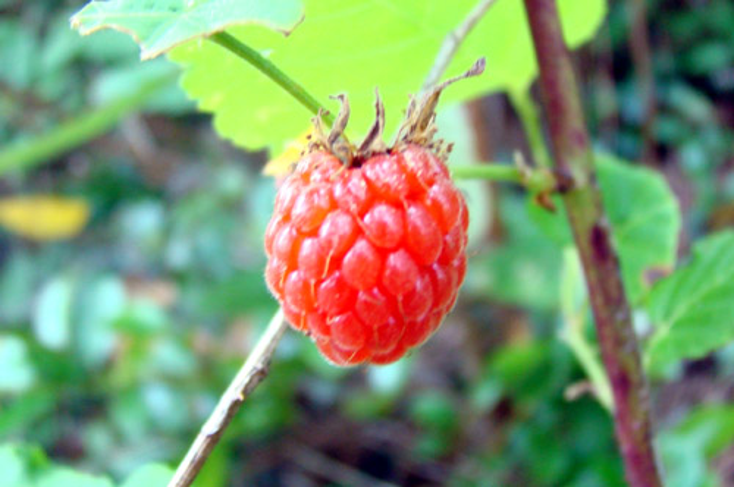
**Question:** Figure out whether the red raspberry @ (x=369, y=253) or the green leaf @ (x=630, y=220) is nearer the camera.
A) the red raspberry
B) the green leaf
**Answer:** A

**Question:** open gripper how much for the red raspberry @ (x=369, y=253)?
**Answer:** 0.7 inches.

**Question:** What does the green leaf @ (x=630, y=220) measure across?
**Answer:** 0.5 inches.

